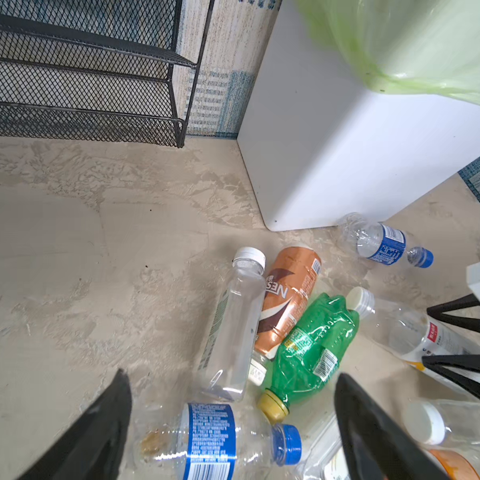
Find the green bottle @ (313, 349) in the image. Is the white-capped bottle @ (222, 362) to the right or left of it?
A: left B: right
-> A
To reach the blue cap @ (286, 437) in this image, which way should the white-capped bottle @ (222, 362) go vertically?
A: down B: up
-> A
